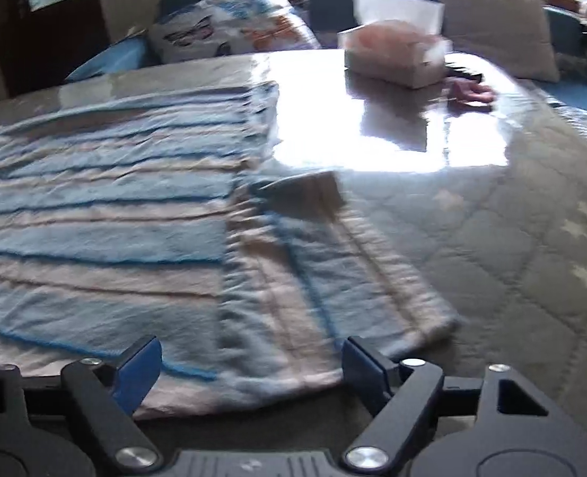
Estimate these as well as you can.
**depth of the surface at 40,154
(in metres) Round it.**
0.38

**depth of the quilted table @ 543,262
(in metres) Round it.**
0.22

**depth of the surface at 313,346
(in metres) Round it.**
0.18

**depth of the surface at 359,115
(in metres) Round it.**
0.38

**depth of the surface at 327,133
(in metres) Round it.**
0.35

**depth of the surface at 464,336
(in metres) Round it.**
0.18

